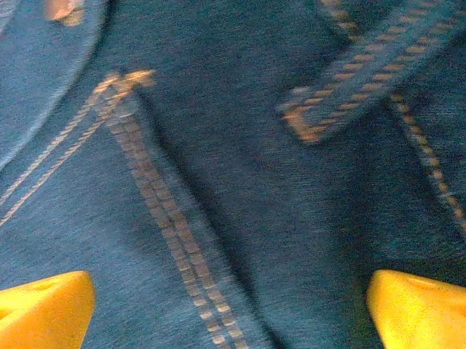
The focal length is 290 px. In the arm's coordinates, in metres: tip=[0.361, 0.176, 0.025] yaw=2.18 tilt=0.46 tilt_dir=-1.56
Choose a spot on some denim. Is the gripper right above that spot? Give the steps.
Denim: pixel (295, 219)
Spot straight below the gripper: (246, 269)
Error right in the picture: about 0.017 m
Error up in the picture: about 0.020 m
Picture right, in the arm's axes = (cos(yaw), sin(yaw)) = (cos(2.18), sin(2.18)) = (-0.572, 0.820)
Picture up, in the arm's axes = (-sin(yaw), cos(yaw)) = (-0.820, -0.572)
Move = error right * picture right + error up * picture up = 0.017 * (-0.572, 0.820) + 0.020 * (-0.820, -0.572) = (-0.026, 0.003) m
Goal = tip + move = (0.361, 0.176) + (-0.026, 0.003) = (0.335, 0.179) m
Length of the move = sqrt((-0.026)^2 + 0.003^2) = 0.026 m
Lined up (within 0.02 m)? 0.026 >= 0.02, so no
